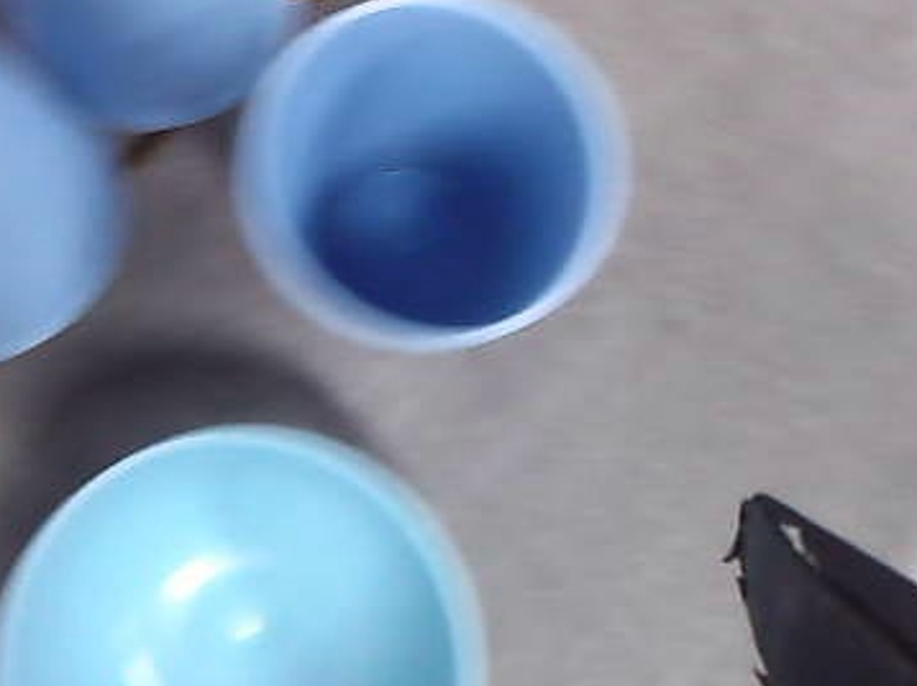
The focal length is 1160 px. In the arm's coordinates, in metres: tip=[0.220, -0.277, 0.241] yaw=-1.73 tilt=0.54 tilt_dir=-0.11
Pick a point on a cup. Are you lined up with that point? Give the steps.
Cup: at (239, 654)
Going straight down, the gripper lands at: (386, 500)
Offset right in the picture ≈ -0.042 m
Offset up in the picture ≈ -0.042 m
Picture right, in the arm's axes = (cos(yaw), sin(yaw)) = (cos(-1.73), sin(-1.73)) = (-0.159, -0.987)
Picture up, in the arm's axes = (-sin(yaw), cos(yaw)) = (0.987, -0.159)
Move = offset right × picture right + offset up × picture up = -0.042 × (-0.159, -0.987) + (-0.042) × (0.987, -0.159) = (-0.035, 0.048) m
New position = tip + move = (0.220, -0.277) + (-0.035, 0.048) = (0.185, -0.229) m
Length of the move = √((-0.035)² + 0.048²) = 0.059 m
Lined up (within 0.02 m)? 0.059 ≥ 0.02, so no
